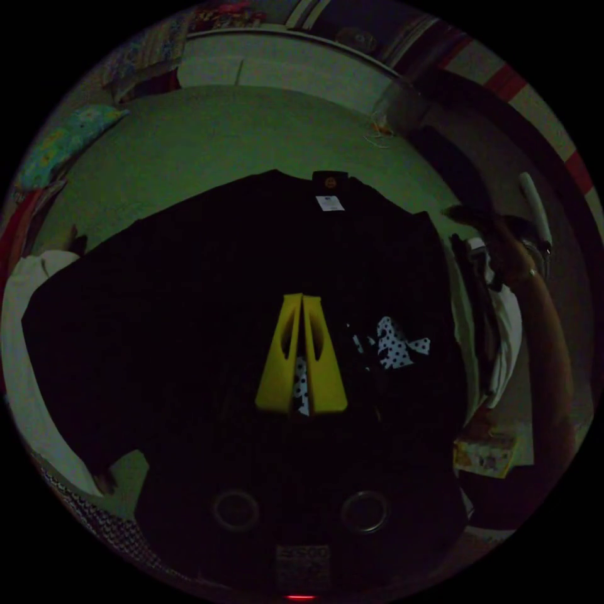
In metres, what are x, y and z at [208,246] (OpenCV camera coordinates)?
(-0.102, -0.063, 0.161)

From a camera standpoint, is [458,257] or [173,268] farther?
[458,257]

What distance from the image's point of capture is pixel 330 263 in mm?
201

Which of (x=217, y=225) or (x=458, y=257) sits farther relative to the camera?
(x=458, y=257)

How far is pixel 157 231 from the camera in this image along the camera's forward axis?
0.145 metres

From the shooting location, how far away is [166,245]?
146 millimetres

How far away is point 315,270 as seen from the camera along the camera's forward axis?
193 mm

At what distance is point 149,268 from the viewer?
13.6 centimetres

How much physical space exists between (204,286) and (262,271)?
5.9 centimetres

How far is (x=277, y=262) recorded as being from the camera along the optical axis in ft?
0.595

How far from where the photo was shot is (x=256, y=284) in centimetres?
17.0

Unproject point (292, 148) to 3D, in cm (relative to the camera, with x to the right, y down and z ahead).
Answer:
(-2.8, -31.4, 26.6)

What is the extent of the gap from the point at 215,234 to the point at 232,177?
11.8 cm

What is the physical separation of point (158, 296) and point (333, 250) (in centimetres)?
19.9

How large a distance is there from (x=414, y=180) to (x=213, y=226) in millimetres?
616

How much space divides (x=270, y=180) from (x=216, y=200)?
83mm

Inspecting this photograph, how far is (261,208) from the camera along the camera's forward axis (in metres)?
0.191

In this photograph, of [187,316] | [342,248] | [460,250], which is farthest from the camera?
[460,250]

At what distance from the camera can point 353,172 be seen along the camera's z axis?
30.2 centimetres

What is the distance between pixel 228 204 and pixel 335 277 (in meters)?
0.155

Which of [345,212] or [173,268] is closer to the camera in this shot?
[173,268]

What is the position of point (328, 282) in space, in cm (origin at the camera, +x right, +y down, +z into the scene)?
(2.5, -2.8, 19.5)

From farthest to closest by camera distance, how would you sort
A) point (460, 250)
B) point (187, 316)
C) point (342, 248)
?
point (460, 250) → point (342, 248) → point (187, 316)
